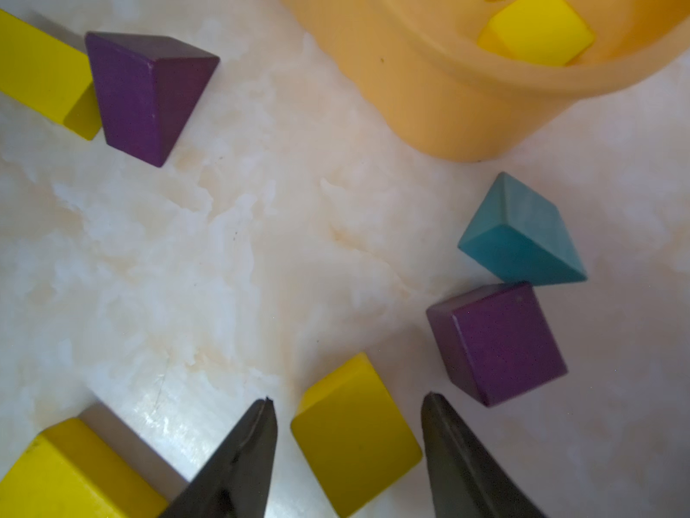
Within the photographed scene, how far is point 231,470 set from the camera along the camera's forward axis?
0.067m

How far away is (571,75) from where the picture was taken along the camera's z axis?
0.066 m

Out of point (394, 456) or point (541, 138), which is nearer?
point (394, 456)

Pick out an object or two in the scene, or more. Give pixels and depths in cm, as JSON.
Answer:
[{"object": "yellow cube", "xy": [354, 431], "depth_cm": 9.0}]

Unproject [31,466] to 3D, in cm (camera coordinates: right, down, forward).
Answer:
(-10.5, 6.5, 10.1)

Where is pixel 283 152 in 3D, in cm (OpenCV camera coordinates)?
(-2.8, -4.6, 13.2)

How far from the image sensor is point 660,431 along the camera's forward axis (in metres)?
0.117

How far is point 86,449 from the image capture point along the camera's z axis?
10.7 cm

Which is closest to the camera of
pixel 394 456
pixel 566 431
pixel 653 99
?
pixel 394 456

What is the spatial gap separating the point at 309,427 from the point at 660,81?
0.217m

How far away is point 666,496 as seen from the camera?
114 millimetres

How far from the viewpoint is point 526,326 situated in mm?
93

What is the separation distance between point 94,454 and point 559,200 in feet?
0.690

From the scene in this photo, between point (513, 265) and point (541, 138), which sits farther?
point (541, 138)

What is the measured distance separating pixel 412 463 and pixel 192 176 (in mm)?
135

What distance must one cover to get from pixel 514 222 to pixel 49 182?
191 mm

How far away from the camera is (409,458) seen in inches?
3.50

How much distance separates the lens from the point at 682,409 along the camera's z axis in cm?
11.8
